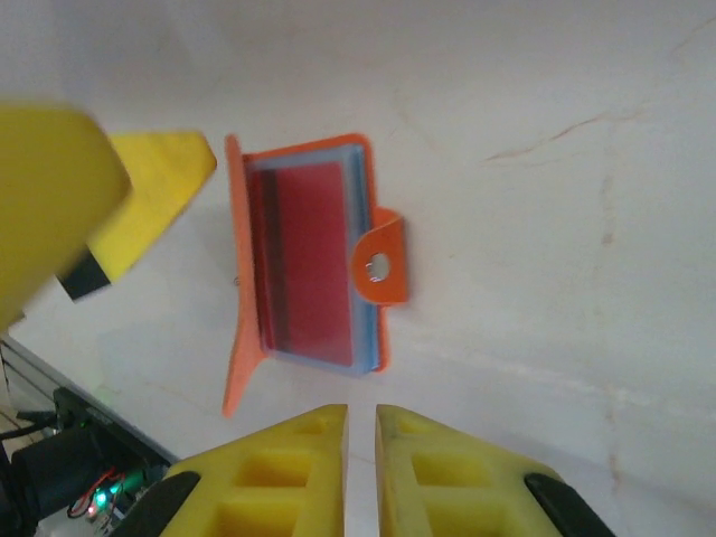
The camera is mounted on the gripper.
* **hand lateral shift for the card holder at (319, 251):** Left: 0.7 inches
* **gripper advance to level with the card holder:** 4.2 inches
